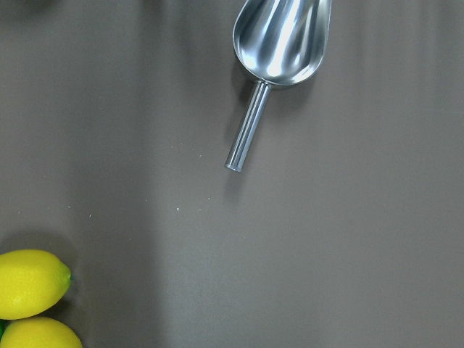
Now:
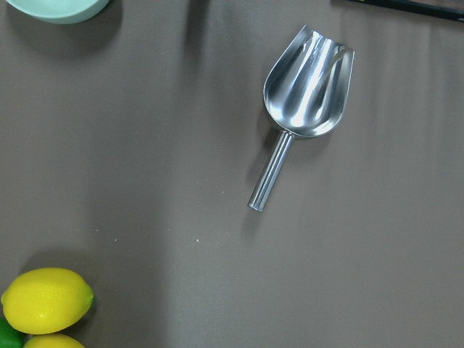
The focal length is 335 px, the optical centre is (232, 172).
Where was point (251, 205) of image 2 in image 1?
[229, 166]
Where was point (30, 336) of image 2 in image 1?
[9, 322]
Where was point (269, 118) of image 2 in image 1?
[242, 68]
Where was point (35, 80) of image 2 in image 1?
out of view
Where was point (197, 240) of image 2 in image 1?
[177, 209]
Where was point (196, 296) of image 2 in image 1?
[181, 266]
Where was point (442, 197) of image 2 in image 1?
[437, 142]
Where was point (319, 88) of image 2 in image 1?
[297, 31]
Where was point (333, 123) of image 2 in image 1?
[313, 68]
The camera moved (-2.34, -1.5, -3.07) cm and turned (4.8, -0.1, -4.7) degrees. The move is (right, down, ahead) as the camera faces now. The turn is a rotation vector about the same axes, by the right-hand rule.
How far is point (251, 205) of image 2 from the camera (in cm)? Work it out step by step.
In image 1: (229, 166)
Lens distortion: small
Corrected for the turn = (229, 166) rotated by (-4.8, 0.1, 4.7) degrees = (229, 194)
Parallax in x = 229 - 251 = -22 px
Pixels from centre = 229 - 232 = -3 px
Depth = (focal length * move right - pixels from centre * move ahead) / parallax = (335 * (-2.34) - (-3) * (-3.07)) / (-22) = (-783.9 - 9.21) / (-22) = -793.11 / (-22) = 36.1 cm
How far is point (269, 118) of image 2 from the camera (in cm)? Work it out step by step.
In image 1: (242, 68)
Lens distortion: small
Corrected for the turn = (242, 68) rotated by (-4.8, 0.1, 4.7) degrees = (250, 99)
Parallax in x = 250 - 269 = -19 px
Pixels from centre = 250 - 232 = 18 px
Depth = (focal length * move right - pixels from centre * move ahead) / parallax = (335 * (-2.34) - 18 * (-3.07)) / (-19) = (-783.9 - (-55.26)) / (-19) = -728.64 / (-19) = 38.3 cm
